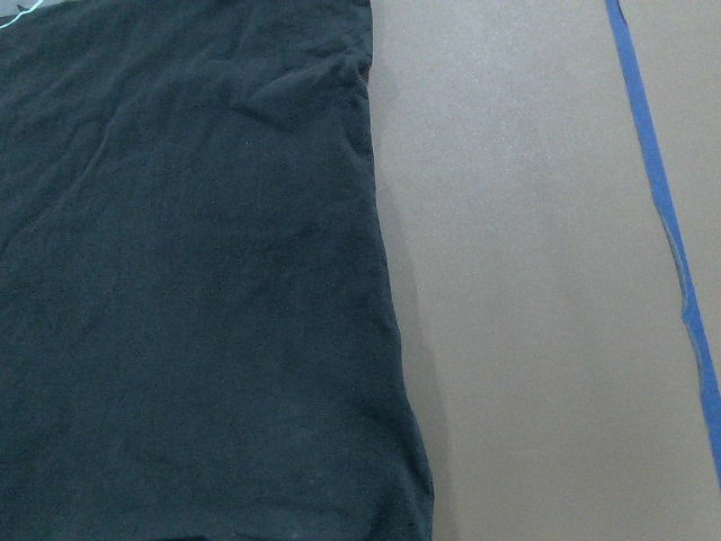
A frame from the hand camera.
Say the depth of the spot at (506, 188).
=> Approximately 30.1cm.
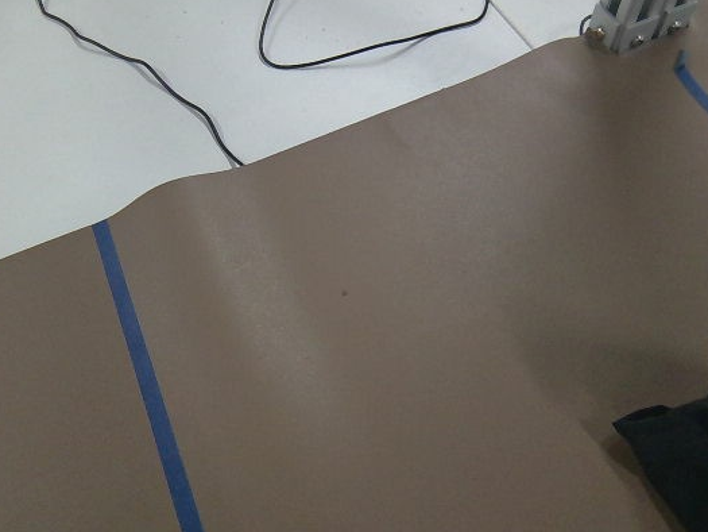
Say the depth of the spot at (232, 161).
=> Approximately 55.8cm.
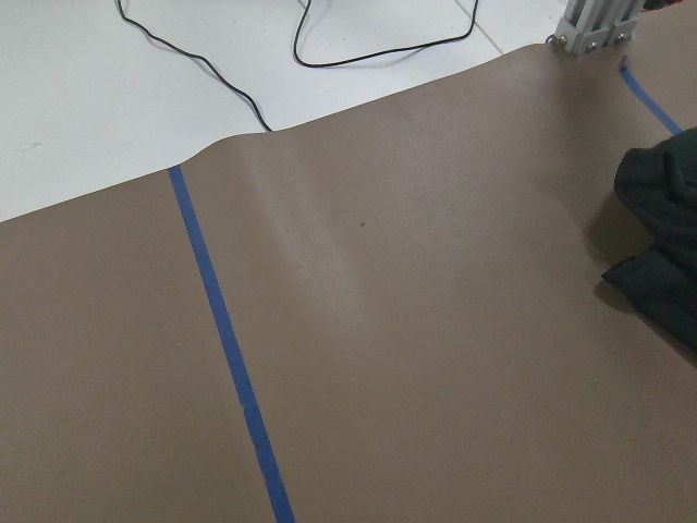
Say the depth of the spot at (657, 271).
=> Approximately 34.4cm.
